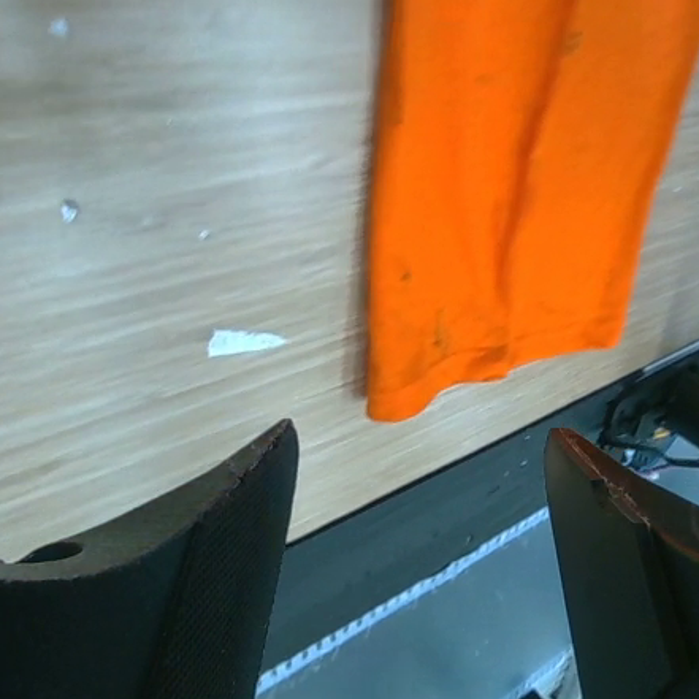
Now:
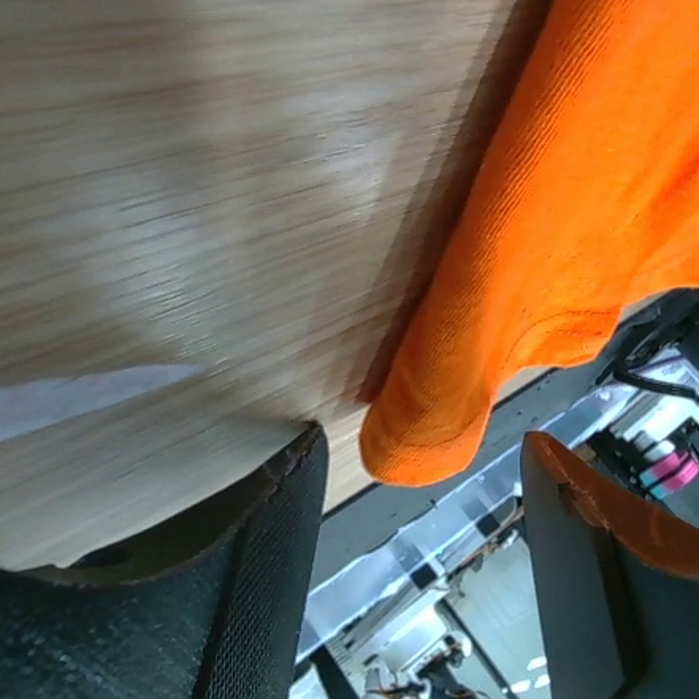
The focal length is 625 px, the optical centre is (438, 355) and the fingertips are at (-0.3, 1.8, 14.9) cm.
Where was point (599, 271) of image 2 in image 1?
[481, 323]
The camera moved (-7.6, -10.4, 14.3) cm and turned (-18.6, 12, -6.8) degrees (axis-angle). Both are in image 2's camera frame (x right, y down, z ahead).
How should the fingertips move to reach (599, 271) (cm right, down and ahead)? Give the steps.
Same point in image 1: (481, 323)
Lens distortion: small
With the camera's turn undone = (481, 323) rotated by (18.6, -12, 6.8) degrees = (364, 105)
Parallax in x = 364 − 599 = -235 px
Pixels from centre = 364 − 438 = -74 px
Depth = (focal length × move right − pixels from centre × move ahead) ÷ parallax = (625 × (-7.6) − (-74) × 14.3) ÷ (-235) = (-4750 − (-1058.2)) ÷ (-235) = -3691.8 ÷ (-235) = 15.7 cm
Right of the camera = (x − centre x) × depth ÷ focal length = (599 − 438) × 15.7 ÷ 625 = 4.0 cm
Down from the camera = (y − centre y) × depth ÷ focal length = (271 − 355) × 15.7 ÷ 625 = -2.1 cm
Offset = (right, down, depth) − fingertips = (4.0, -2.1, 15.7) − (-0.3, 1.8, 14.9) = (4.3, -3.9, 0.8) cm
Between the fingers? no
